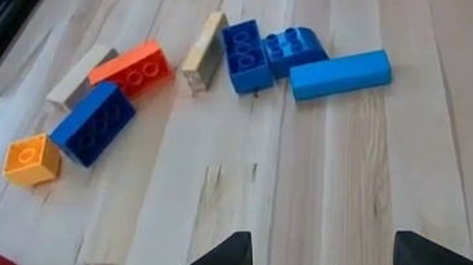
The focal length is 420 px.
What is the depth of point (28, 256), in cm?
29.6
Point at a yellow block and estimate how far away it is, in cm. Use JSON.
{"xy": [35, 157], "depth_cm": 32.3}
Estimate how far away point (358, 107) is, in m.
0.314
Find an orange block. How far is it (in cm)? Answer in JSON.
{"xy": [138, 71], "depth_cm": 35.6}
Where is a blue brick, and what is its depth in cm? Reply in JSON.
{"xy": [101, 116], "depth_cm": 33.1}
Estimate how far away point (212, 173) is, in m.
0.306
